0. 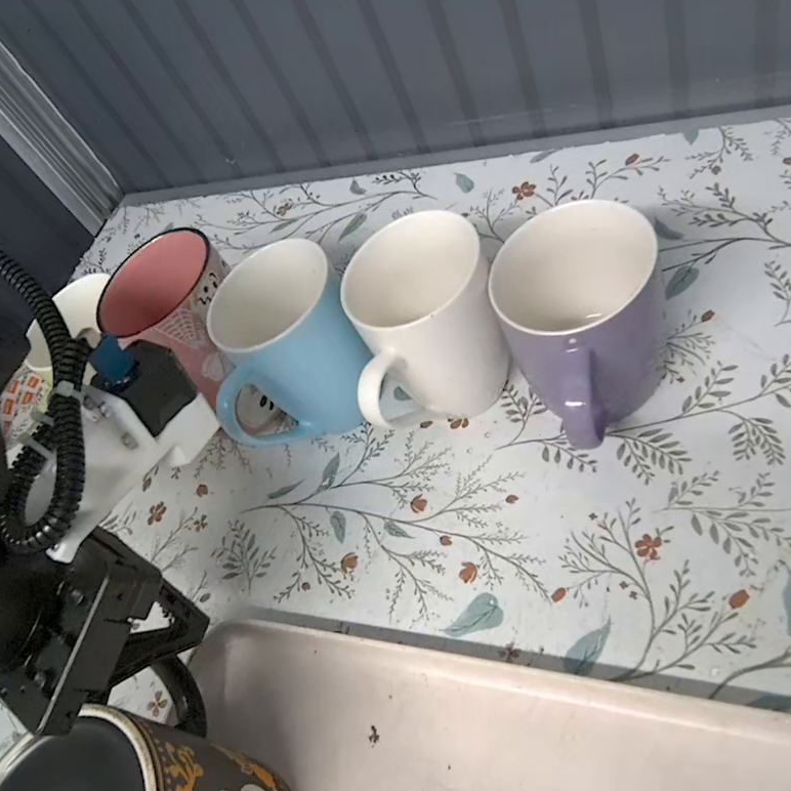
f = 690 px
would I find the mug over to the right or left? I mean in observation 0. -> right
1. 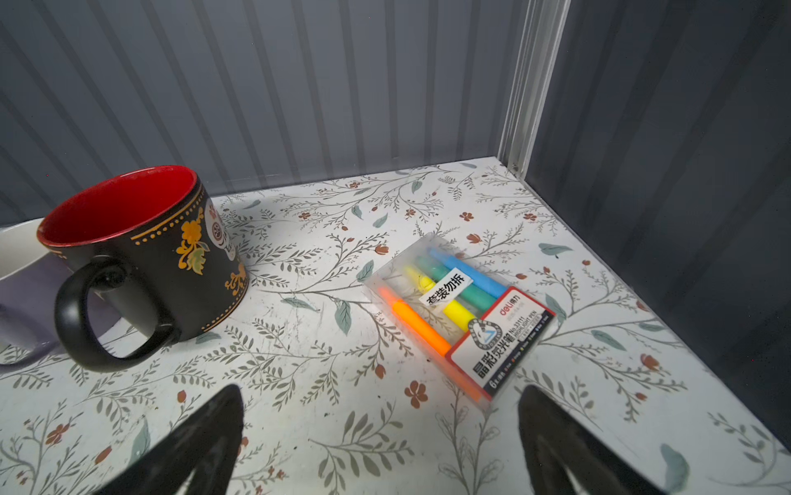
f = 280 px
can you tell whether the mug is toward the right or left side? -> left
